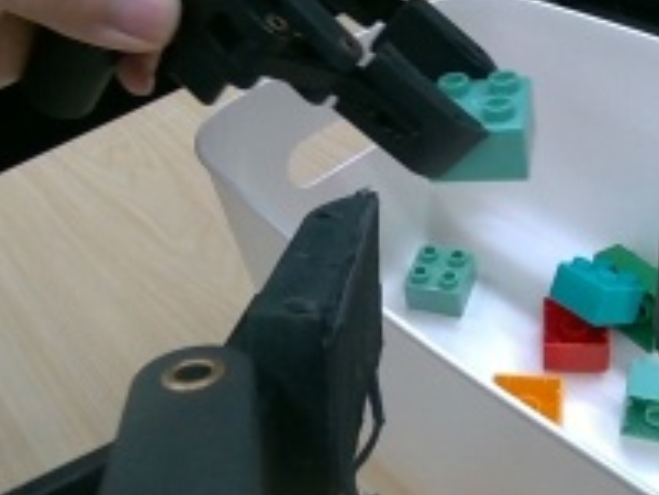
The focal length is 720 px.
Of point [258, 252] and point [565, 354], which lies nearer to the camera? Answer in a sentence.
Checking point [258, 252] against point [565, 354], the one with less depth is point [258, 252].
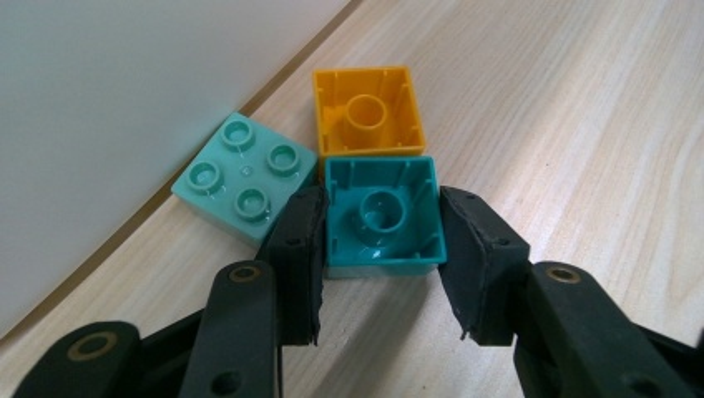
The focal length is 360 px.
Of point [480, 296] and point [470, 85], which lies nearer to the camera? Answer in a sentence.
Checking point [480, 296] against point [470, 85], the one with less depth is point [480, 296].
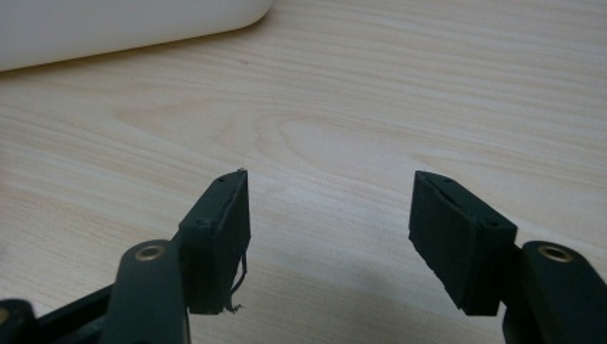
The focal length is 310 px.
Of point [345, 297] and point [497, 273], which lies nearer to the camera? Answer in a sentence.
Checking point [345, 297] against point [497, 273], the one with less depth is point [497, 273].
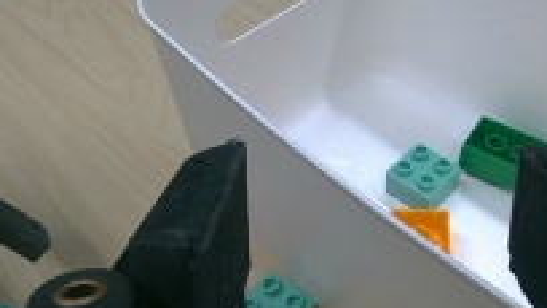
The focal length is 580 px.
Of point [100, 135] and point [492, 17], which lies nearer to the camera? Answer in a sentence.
Checking point [100, 135] against point [492, 17], the one with less depth is point [492, 17].
